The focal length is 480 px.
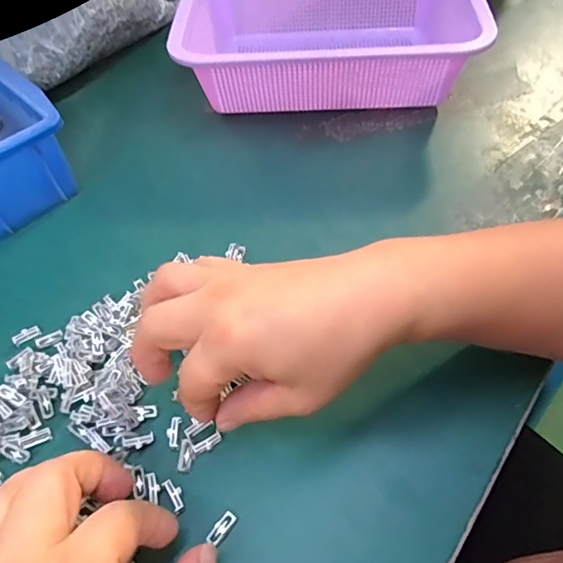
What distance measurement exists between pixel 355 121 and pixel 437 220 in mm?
132

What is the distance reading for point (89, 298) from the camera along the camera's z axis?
1.106 feet

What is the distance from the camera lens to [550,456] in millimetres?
492

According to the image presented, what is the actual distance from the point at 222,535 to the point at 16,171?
28.3cm

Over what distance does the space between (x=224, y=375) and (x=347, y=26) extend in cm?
44.5

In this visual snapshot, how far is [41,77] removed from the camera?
0.447m

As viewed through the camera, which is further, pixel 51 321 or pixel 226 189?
pixel 226 189

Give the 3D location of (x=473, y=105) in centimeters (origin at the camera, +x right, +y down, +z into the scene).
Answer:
(17.4, -16.0, 42.8)

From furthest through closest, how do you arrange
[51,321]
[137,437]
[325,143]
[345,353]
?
[325,143] → [51,321] → [137,437] → [345,353]

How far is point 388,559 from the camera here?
23.1cm

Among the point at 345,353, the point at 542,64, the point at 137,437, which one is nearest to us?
the point at 345,353

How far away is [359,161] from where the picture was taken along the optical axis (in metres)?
0.393

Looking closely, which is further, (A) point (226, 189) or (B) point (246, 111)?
(B) point (246, 111)

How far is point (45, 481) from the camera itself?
0.193 metres

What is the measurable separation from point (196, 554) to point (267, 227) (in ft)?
0.700

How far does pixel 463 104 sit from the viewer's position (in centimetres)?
42.8

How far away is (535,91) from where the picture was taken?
1.414ft

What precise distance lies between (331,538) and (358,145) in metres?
0.297

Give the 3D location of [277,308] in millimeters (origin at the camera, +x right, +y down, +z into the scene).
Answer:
(-2, 11, 204)

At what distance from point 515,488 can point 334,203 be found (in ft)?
1.067

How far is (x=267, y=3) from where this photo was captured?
1.614ft

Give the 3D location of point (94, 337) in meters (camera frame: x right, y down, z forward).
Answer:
(-0.116, 0.035, 0.299)

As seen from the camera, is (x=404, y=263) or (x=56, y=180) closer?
(x=404, y=263)
